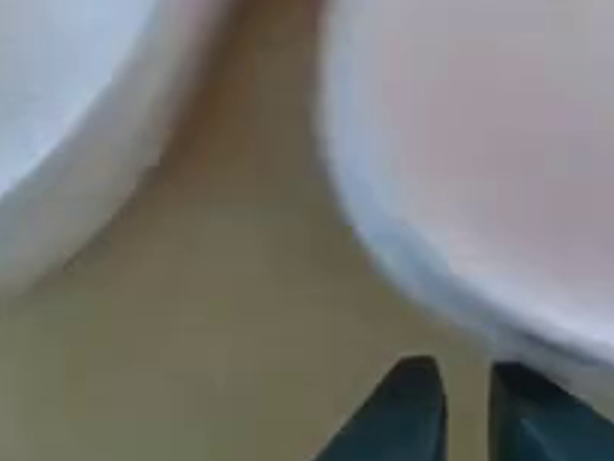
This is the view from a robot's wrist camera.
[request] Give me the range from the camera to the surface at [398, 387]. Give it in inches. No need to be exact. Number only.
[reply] 4
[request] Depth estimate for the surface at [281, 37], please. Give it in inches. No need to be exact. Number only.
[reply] 5
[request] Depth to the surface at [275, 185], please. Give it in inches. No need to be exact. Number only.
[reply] 5
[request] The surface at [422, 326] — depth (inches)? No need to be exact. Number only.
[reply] 5
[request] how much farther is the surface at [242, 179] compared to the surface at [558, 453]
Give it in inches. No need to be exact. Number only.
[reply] 2
